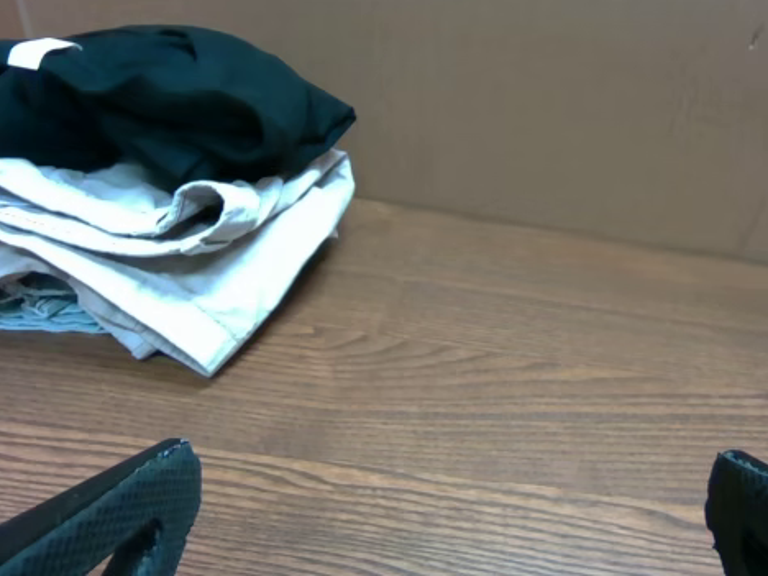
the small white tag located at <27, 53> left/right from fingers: left: 261 millimetres
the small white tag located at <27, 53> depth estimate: 320 millimetres
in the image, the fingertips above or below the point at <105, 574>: above
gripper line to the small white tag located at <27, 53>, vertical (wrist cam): up: 56 millimetres
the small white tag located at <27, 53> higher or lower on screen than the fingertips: higher
